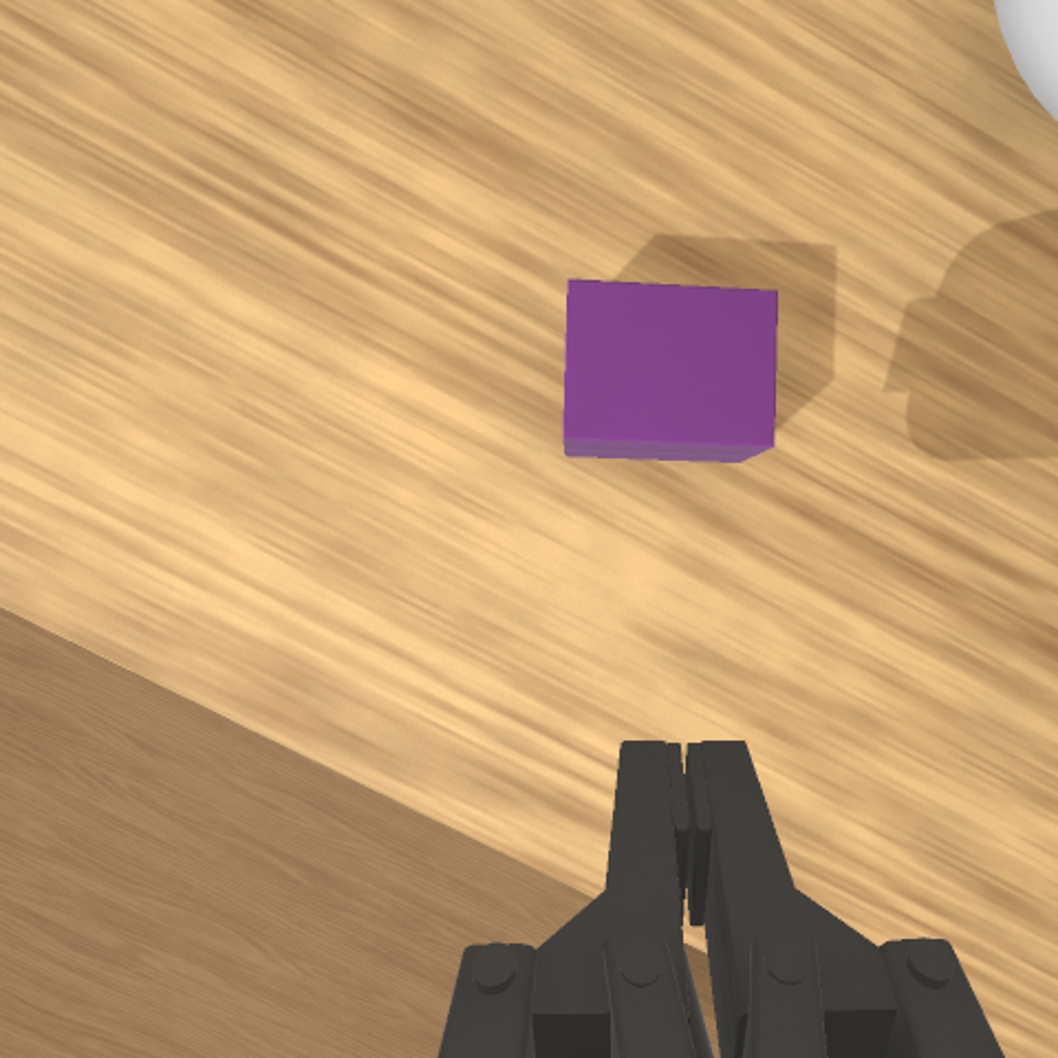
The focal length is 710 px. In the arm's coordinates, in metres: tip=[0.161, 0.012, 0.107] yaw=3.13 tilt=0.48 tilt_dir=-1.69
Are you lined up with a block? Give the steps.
Block: pixel (668, 371)
Going straight down, the gripper lands at: (619, 644)
Offset right in the image ≈ 0.012 m
Offset up in the image ≈ 0.090 m
Image right, in the arm's axes = (cos(yaw), sin(yaw)) = (cos(3.13), sin(3.13)) = (-1.000, 0.012)
Image up, in the arm's axes = (-sin(yaw), cos(yaw)) = (-0.012, -1.000)
Move = offset right × image right + offset up × image up = 0.012 × (-1.000, 0.012) + 0.090 × (-0.012, -1.000) = (-0.013, -0.090) m
Goal = tip + move = (0.161, 0.012) + (-0.013, -0.090) = (0.148, -0.078) m
Length of the move = √((-0.013)² + (-0.090)²) = 0.091 m
Lined up (within 0.02 m)? 0.091 ≥ 0.02, so no
